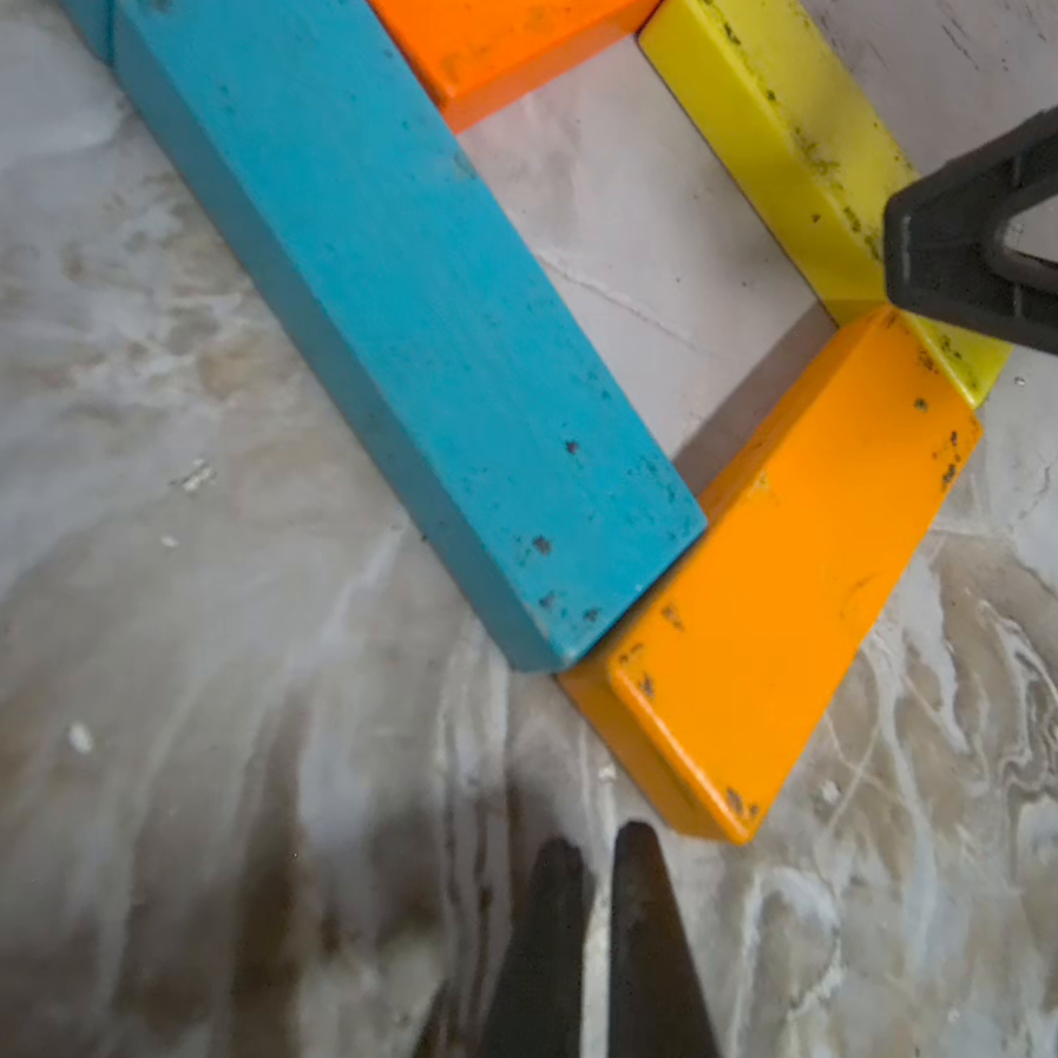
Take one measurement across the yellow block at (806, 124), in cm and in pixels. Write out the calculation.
True span ≈ 3.0 cm
Endpoints: (735, 176), (860, 87)
Apparent span = √((860 - 735)² + (176 - 87)²) = 153 px
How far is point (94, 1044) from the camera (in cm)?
7.4
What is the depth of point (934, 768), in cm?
13.3
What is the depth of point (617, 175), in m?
0.136
